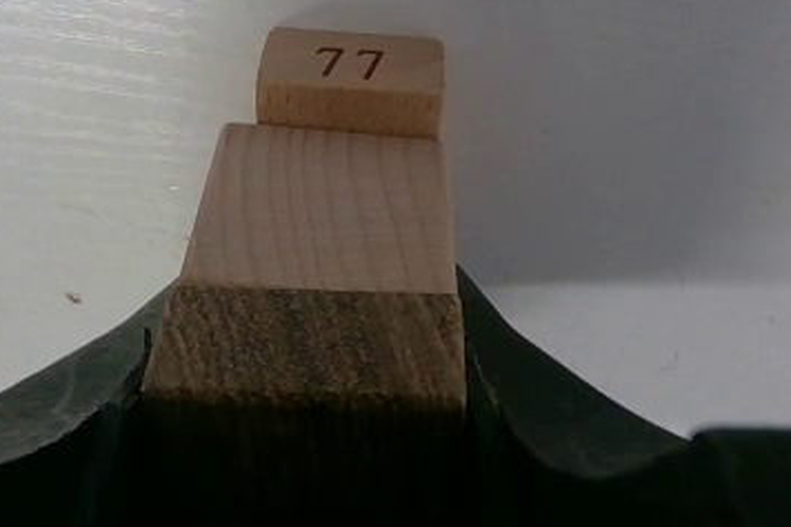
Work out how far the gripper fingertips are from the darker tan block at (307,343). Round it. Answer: approximately 6 cm
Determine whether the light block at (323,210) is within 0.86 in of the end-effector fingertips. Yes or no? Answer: no
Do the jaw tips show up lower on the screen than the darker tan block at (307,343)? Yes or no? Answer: no
